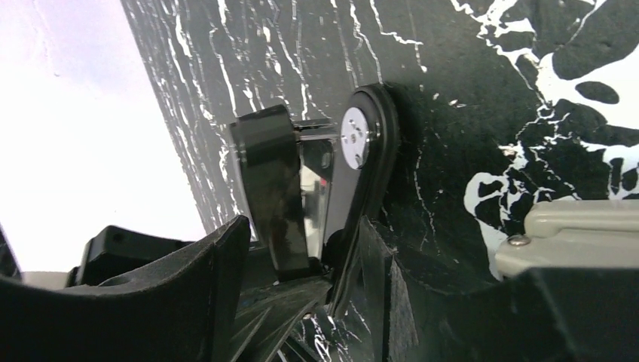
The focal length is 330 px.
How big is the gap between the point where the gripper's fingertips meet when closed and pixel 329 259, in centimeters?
4.3

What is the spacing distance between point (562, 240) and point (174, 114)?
1.674 feet

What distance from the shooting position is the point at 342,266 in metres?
0.181

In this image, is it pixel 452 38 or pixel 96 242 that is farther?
pixel 96 242

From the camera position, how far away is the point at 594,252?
0.281ft

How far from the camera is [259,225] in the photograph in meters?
0.151

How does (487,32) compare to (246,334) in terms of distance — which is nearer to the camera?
(487,32)

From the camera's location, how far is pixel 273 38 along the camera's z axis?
20.4 cm

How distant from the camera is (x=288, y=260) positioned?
17.1 cm

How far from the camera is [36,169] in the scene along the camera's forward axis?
20.29 inches

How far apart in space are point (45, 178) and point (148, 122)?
0.594 feet

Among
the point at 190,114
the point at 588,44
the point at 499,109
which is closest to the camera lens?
the point at 588,44

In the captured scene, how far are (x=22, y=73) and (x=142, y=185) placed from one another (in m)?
0.238

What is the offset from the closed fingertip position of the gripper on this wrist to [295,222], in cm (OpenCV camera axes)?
(-0.4, 0.1, 0.7)

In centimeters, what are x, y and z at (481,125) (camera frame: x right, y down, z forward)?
(5.8, -2.1, 11.6)

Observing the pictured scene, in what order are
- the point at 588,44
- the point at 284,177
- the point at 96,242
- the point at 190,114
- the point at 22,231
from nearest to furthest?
1. the point at 588,44
2. the point at 284,177
3. the point at 96,242
4. the point at 190,114
5. the point at 22,231

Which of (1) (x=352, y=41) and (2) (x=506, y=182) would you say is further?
(1) (x=352, y=41)

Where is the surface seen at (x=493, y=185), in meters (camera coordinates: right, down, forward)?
(0.064, 0.000, 0.120)

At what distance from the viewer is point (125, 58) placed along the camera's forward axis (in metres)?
0.565

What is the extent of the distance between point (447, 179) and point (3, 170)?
2.121ft

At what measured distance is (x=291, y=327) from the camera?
0.626 ft

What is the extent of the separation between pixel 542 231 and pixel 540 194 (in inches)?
0.53

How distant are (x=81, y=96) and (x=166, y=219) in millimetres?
252

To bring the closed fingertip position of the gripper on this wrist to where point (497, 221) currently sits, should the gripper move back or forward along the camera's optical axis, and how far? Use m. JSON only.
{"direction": "back", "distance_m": 0.025}

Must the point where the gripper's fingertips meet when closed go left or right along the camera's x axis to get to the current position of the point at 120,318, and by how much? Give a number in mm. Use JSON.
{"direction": "left", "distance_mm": 23}

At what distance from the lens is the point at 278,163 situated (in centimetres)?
13.6

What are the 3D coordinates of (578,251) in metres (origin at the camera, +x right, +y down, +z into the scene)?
(0.070, 0.018, 0.087)
